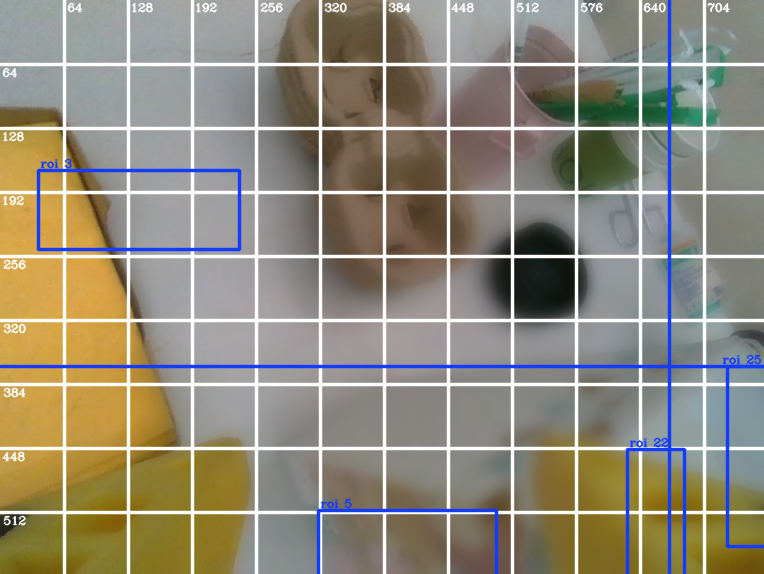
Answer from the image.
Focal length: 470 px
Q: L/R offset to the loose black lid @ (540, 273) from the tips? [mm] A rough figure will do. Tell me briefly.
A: Just about 145 millimetres right.
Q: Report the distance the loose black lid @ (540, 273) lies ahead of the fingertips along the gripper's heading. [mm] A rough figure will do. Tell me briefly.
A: It's 337 millimetres.
